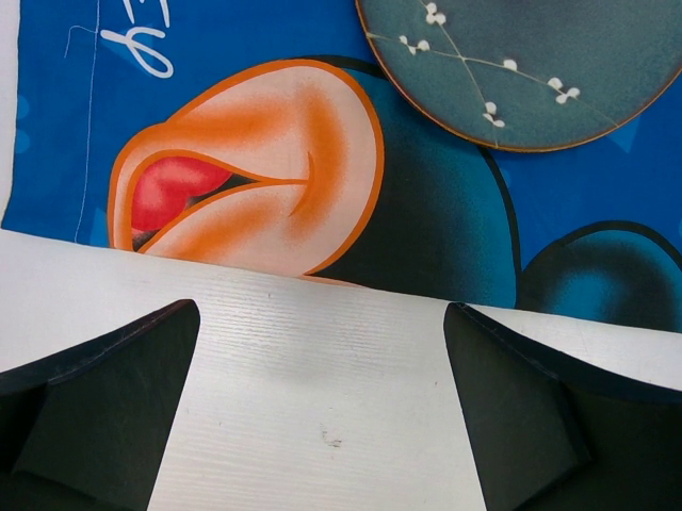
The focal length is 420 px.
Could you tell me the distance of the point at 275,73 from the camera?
0.850 ft

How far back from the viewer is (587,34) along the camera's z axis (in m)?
0.255

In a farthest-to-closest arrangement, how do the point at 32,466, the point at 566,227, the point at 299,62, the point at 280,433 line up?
the point at 280,433 → the point at 566,227 → the point at 299,62 → the point at 32,466

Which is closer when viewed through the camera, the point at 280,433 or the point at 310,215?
the point at 310,215

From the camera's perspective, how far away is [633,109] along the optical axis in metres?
0.246

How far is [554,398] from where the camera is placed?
2.94 inches

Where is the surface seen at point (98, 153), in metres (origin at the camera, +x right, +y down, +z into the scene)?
(-0.152, -0.069, 0.264)

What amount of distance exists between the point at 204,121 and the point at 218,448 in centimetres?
22.7

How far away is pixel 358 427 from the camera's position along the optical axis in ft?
0.985

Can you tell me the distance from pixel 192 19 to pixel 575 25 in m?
0.237

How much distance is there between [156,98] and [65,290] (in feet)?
0.464

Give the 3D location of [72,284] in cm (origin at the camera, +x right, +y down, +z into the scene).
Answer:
(-17.8, 1.5, 27.8)

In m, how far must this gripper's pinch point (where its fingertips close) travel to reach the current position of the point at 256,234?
0.138

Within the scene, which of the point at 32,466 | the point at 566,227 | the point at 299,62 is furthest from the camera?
the point at 566,227

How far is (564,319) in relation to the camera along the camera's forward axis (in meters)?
0.291

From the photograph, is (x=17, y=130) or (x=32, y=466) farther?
(x=17, y=130)

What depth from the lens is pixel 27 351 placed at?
0.284 m

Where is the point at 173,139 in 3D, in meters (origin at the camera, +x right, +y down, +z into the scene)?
(-0.104, -0.078, 0.264)

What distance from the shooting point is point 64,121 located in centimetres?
26.0

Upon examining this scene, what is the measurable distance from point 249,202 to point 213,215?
2.5 centimetres

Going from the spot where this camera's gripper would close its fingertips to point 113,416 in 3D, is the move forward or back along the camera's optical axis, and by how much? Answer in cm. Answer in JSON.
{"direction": "back", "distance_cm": 5.6}

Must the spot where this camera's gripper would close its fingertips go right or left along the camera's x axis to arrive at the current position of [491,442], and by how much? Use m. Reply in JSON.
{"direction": "right", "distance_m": 0.045}

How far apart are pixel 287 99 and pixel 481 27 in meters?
0.128

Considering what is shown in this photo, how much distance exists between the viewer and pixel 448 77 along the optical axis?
251mm

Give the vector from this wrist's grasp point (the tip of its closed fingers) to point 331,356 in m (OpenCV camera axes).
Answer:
(0.002, 0.049, 0.142)

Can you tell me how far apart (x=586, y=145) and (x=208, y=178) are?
0.811ft

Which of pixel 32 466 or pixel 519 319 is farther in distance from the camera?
pixel 519 319
